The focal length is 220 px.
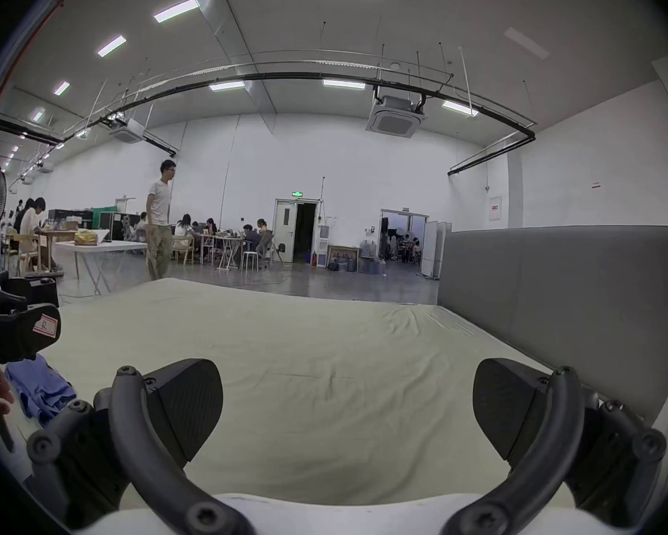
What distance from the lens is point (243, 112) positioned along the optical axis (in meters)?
6.51

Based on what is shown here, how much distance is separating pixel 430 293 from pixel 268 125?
6999mm

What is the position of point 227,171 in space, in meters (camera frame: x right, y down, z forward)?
(-3.827, -3.325, 6.969)

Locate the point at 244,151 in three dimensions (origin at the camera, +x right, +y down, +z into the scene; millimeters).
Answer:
(-3246, -4041, 6902)

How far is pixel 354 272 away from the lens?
680.3 centimetres

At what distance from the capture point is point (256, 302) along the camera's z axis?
46.04 inches

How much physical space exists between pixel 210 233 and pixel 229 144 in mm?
3631

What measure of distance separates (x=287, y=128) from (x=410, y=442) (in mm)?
8524

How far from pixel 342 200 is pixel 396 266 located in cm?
308.1

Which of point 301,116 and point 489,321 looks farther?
point 301,116

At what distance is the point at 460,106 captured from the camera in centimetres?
476.1

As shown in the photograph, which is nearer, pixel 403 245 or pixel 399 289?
pixel 399 289

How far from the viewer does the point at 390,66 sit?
3.83 metres

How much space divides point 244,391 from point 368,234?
7172 millimetres

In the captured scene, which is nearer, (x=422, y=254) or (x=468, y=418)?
(x=468, y=418)

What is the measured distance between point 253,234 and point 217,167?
3884mm

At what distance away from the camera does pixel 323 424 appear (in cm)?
38.9

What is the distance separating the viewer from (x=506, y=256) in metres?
0.81

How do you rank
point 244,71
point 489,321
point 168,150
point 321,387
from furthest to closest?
point 168,150
point 244,71
point 489,321
point 321,387

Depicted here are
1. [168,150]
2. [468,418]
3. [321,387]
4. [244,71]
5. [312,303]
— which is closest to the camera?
[468,418]

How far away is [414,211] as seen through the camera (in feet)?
23.93

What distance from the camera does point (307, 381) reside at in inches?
21.32

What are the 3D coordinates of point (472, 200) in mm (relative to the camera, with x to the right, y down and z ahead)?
(5274, -2501, 7230)
